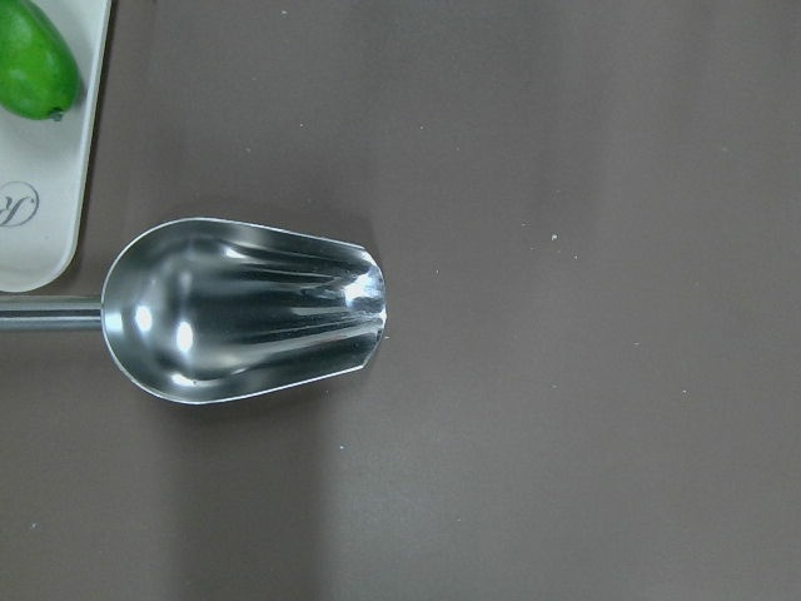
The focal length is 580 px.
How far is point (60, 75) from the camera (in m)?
0.304
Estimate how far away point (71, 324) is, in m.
0.301
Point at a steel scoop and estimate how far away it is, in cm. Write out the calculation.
Pixel: (215, 309)
Opposite edges: (192, 218), (192, 402)
Size in pixels = 402 - 218 = 184 px
Physical size ≈ 10.0 cm
Distance = focal length × physical size / size in pixels = 580 × 10.0 / 184 = 31.5 cm
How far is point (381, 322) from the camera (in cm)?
34.2
